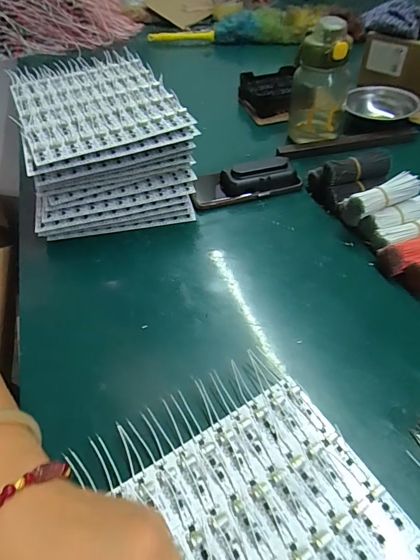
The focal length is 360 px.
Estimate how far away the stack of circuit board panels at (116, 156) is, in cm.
53.3
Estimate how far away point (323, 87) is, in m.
0.526
